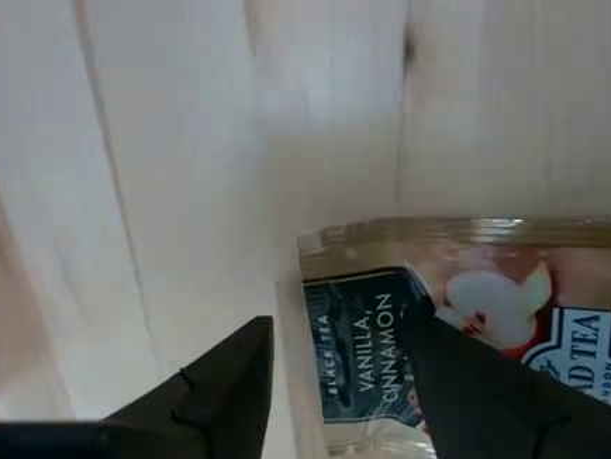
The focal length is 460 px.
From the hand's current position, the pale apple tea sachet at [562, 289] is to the right.
